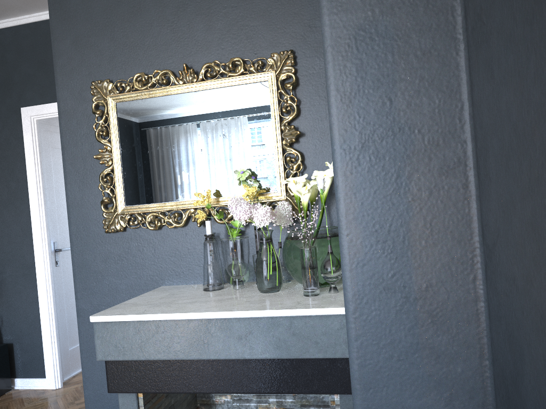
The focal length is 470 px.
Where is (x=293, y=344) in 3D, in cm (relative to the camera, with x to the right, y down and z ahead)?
(7, 45, 161)

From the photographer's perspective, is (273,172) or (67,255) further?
(67,255)

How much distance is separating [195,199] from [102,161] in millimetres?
521

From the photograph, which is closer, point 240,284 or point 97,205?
point 240,284

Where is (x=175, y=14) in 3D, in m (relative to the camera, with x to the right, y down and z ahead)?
(-0.47, -0.96, 2.30)

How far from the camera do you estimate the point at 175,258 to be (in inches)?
92.3

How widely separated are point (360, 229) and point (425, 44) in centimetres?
42

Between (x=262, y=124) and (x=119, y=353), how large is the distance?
1.16 meters

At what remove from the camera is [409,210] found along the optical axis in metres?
1.03

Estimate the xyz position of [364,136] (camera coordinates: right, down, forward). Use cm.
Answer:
(20, -17, 105)

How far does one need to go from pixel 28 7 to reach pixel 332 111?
3.53 metres

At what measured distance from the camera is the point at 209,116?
2.26 meters

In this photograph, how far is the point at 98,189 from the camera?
7.95 feet

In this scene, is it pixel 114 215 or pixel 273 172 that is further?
pixel 114 215

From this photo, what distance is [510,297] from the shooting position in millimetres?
807

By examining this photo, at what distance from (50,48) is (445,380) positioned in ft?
12.6

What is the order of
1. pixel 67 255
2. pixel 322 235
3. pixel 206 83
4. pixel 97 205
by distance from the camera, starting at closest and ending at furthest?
pixel 322 235
pixel 206 83
pixel 97 205
pixel 67 255

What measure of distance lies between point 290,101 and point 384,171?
3.93 ft

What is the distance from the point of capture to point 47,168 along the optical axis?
3.99 metres

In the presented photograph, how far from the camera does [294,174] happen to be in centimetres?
216

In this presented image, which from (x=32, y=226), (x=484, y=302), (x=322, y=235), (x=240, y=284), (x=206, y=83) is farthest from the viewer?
(x=32, y=226)

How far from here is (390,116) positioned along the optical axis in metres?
1.03

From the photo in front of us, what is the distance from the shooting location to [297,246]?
6.23ft
